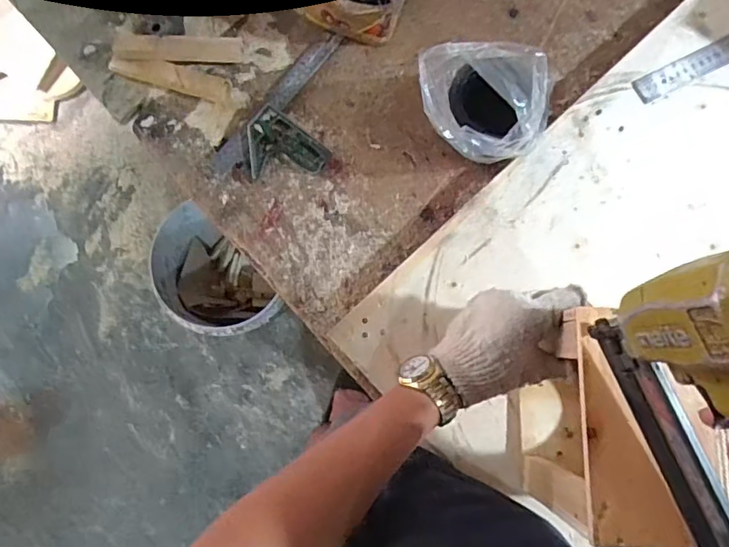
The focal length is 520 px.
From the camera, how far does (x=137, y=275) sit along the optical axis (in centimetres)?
131.7

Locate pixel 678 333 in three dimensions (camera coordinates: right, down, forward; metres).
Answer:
(0.164, 0.032, 0.282)

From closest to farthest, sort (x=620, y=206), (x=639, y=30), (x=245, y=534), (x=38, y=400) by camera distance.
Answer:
1. (x=245, y=534)
2. (x=620, y=206)
3. (x=639, y=30)
4. (x=38, y=400)

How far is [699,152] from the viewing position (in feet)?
1.983

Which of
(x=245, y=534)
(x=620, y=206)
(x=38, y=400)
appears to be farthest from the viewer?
(x=38, y=400)

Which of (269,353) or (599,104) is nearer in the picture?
(599,104)

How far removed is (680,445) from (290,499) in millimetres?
264

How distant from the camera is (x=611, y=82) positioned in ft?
2.004

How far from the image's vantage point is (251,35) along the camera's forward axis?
63.5cm

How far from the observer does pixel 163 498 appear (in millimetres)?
1284

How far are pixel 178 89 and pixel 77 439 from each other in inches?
40.66

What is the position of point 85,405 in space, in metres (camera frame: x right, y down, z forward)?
(-0.701, 0.333, 1.261)

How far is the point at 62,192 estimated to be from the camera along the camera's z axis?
1308 millimetres

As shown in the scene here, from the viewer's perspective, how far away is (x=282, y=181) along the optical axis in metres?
0.614

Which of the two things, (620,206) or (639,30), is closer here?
(620,206)

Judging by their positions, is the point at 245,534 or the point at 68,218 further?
the point at 68,218

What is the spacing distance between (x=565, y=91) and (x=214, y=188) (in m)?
0.439

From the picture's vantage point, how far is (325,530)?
1.212 ft

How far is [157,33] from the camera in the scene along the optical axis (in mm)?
599

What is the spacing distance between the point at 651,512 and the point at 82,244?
1.333m

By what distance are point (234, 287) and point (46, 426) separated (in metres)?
0.583

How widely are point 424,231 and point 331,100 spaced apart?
197mm

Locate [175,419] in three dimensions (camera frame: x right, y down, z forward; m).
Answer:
(-0.481, 0.371, 1.292)
